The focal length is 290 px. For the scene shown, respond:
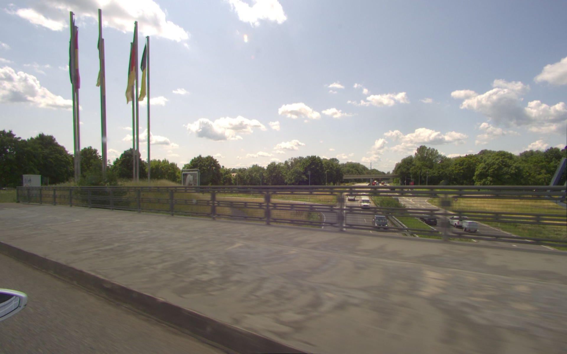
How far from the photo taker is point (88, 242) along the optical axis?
251 inches

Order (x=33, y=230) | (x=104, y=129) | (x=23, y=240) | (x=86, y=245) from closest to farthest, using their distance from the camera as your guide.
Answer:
(x=86, y=245) < (x=23, y=240) < (x=33, y=230) < (x=104, y=129)

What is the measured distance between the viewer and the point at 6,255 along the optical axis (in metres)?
6.15

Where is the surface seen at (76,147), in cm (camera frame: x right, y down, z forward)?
(-2374, -381, 3313)

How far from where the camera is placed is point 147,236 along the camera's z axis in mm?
6730

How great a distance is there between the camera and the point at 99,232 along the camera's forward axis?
7.49 m

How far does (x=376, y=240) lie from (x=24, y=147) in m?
68.9

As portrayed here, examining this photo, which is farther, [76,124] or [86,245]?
[76,124]

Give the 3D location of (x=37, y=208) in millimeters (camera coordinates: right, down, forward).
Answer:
(-11914, 1212, 14034)

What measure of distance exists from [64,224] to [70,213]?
343 cm

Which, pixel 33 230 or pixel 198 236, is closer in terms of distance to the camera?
pixel 198 236

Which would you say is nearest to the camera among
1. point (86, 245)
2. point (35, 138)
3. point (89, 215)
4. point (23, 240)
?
point (86, 245)

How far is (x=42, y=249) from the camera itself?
226 inches

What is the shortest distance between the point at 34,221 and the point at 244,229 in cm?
774

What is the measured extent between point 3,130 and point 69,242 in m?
75.7

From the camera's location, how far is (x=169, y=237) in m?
6.67

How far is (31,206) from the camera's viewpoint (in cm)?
1516

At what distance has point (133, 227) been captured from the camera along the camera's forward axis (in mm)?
8272

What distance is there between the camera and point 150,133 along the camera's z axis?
127ft

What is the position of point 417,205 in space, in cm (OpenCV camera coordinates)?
(273, 45, 591)

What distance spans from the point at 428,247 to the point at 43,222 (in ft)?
102

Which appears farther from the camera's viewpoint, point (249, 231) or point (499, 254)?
point (499, 254)

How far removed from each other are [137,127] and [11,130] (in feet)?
151
